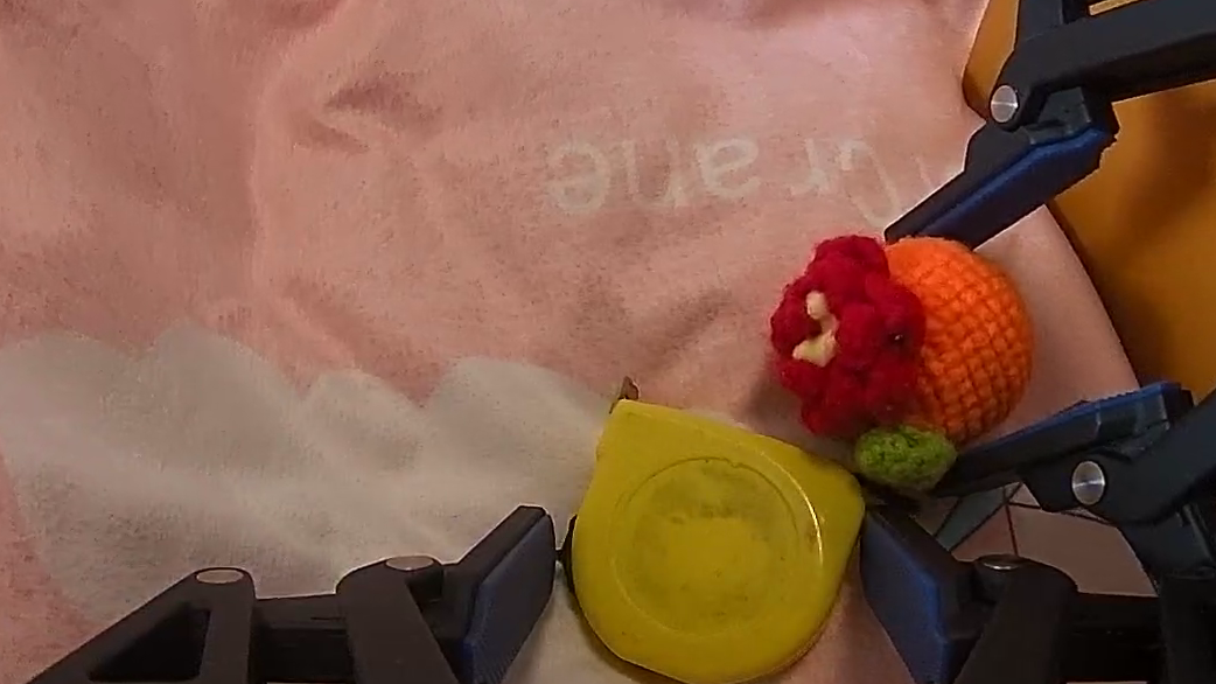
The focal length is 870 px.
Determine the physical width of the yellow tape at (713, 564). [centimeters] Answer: around 4.8 cm
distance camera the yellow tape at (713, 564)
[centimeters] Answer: around 14.5 cm
